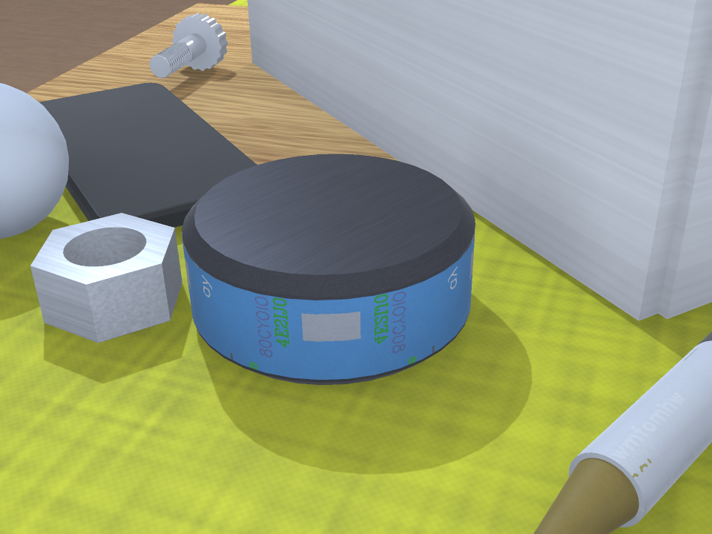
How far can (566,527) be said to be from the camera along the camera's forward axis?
0.569 feet

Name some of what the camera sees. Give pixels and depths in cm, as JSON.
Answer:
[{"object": "phone", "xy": [141, 153], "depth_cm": 35.0}, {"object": "nut", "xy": [111, 288], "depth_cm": 24.8}]

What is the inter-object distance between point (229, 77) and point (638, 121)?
0.271 m

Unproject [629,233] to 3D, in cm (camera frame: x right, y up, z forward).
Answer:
(7.9, 1.0, 25.0)

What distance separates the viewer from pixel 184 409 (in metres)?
0.228

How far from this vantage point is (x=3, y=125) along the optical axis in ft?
0.923

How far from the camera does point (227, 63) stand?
18.83 inches

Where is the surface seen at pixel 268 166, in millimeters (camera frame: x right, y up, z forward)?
(-28, 32, 276)

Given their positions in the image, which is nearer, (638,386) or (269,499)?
(269,499)

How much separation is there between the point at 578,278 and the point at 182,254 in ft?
0.437

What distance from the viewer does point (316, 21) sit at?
394 mm

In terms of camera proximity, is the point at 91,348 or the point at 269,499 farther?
the point at 91,348

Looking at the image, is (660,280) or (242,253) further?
(660,280)

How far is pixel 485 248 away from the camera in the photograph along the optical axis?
0.300 metres

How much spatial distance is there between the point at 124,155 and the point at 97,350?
120 mm

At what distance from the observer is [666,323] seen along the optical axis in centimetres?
25.8

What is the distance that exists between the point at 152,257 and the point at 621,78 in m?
0.143

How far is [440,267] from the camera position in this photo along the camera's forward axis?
227 mm
